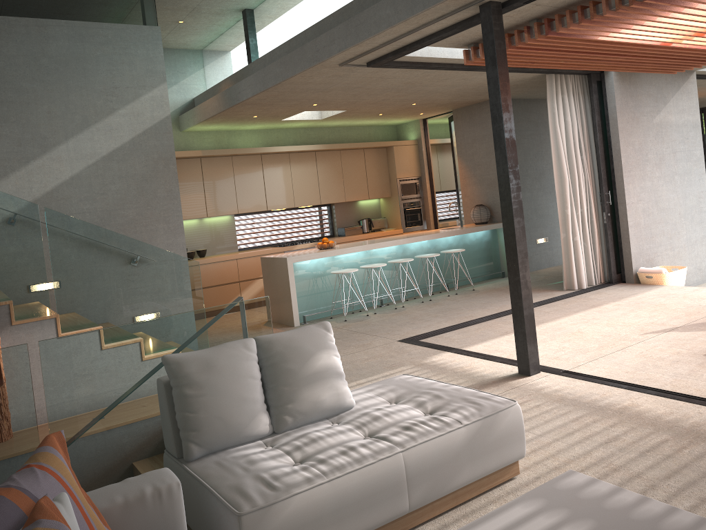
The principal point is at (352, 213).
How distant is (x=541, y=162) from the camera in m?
10.7

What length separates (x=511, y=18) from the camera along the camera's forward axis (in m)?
5.30

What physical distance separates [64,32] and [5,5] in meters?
0.58

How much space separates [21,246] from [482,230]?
22.3 feet

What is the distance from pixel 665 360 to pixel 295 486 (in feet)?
12.0

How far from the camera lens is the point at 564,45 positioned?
575 centimetres

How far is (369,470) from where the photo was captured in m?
2.61

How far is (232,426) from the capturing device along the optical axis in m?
2.94

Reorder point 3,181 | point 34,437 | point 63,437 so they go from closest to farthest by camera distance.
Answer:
point 63,437 → point 34,437 → point 3,181

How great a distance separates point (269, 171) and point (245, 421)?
7.54 meters

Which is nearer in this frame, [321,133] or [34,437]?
[34,437]

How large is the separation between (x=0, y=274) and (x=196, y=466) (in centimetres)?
308

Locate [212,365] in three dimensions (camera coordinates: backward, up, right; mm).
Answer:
(-2977, -740, -685)

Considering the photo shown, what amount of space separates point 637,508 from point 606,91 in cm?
711

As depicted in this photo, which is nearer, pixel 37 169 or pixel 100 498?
pixel 100 498

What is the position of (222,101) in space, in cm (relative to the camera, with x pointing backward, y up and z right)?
(-830, 153, -178)

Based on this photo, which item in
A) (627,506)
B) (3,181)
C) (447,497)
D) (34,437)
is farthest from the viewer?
(3,181)

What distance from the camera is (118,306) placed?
5.42 m

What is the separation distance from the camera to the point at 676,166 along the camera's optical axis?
9042 millimetres

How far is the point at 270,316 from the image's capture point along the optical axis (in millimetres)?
3904

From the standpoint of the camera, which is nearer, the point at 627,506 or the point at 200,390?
the point at 627,506

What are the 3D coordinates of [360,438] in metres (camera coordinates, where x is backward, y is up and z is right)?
(-2.94, -1.08, 0.03)

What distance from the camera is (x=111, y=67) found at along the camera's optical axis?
22.1ft
